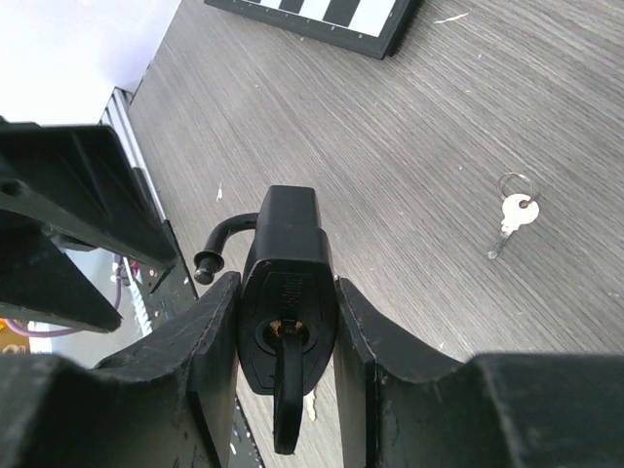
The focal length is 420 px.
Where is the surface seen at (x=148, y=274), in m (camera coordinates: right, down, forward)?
(-0.224, 0.056, 0.569)

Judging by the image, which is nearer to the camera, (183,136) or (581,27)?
(581,27)

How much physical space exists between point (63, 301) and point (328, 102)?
27.0cm

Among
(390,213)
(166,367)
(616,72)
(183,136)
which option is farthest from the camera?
(183,136)

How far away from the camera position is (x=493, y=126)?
28.2 centimetres

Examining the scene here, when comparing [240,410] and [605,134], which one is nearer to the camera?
[605,134]

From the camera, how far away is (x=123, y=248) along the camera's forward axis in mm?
199

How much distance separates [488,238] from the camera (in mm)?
276

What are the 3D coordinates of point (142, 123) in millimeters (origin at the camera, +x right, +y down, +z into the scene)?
(-267, -174, 653)

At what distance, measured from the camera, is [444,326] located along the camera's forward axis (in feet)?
0.949

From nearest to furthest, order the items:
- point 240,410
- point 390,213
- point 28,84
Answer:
point 390,213 → point 240,410 → point 28,84

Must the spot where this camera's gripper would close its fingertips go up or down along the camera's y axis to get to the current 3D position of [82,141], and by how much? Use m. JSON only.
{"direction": "up", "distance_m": 0.062}

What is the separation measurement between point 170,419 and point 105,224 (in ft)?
0.524

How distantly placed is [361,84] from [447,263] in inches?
6.75

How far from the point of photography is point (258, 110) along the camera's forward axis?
45.5 centimetres

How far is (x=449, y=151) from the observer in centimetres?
30.1

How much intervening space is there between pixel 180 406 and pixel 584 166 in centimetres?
26.0

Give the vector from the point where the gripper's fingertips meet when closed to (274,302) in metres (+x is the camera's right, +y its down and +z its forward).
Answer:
(-0.002, 0.002, -0.030)

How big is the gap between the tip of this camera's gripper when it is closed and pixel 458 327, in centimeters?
17.6

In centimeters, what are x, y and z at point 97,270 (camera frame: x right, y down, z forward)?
(-36.1, 6.2, 69.4)

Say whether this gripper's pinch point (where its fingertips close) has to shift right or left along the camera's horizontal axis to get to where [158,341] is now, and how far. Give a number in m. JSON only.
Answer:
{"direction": "left", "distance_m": 0.023}

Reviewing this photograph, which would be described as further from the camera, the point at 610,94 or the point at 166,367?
the point at 610,94

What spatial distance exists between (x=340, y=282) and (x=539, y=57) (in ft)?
0.744

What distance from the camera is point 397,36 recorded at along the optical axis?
33.1cm

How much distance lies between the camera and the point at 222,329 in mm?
101

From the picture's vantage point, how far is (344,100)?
37.4 centimetres

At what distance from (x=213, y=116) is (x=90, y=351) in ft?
1.472
